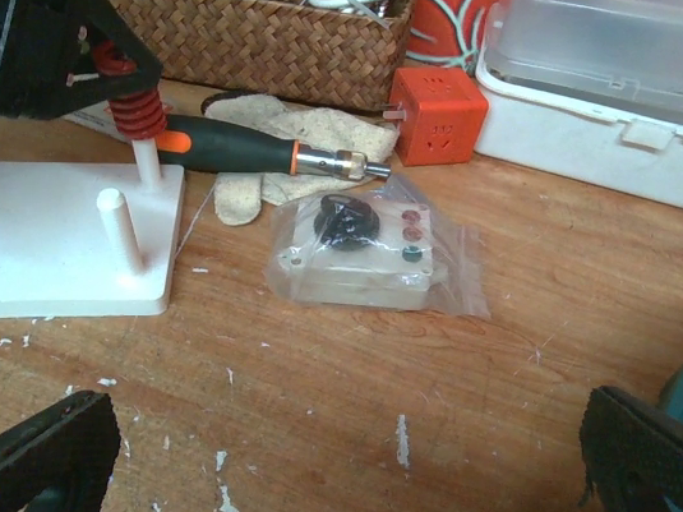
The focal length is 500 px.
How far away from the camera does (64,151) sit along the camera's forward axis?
14.61 inches

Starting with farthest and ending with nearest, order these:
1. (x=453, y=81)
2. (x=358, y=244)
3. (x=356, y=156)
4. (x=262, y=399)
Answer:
(x=453, y=81) → (x=356, y=156) → (x=358, y=244) → (x=262, y=399)

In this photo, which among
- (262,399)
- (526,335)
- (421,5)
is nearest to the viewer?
(262,399)

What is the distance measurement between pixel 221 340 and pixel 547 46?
0.30 m

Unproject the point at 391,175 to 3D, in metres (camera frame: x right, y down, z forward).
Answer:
(0.037, -0.060, 0.368)

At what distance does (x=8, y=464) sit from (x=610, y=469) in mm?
95

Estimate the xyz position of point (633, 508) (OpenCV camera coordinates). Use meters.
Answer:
(0.048, 0.041, 0.081)

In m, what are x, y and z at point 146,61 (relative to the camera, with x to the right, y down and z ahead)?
(-0.104, -0.103, 0.260)

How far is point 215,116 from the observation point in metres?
0.41

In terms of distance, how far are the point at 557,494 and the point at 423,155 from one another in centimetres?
25.5

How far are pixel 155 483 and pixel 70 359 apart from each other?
84 mm

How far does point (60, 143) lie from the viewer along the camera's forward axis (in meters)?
0.38

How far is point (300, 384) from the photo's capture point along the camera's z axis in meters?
0.27

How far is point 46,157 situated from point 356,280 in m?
0.26

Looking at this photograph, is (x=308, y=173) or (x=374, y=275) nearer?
(x=374, y=275)

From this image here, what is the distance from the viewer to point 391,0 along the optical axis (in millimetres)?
418

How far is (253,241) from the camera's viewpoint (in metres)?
0.33

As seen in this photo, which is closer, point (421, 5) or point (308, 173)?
point (308, 173)

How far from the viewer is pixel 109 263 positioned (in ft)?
0.95

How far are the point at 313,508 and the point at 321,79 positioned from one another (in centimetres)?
32.4

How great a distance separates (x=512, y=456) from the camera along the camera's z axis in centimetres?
25.5

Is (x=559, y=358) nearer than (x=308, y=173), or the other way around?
(x=559, y=358)

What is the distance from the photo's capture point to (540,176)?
0.42 m
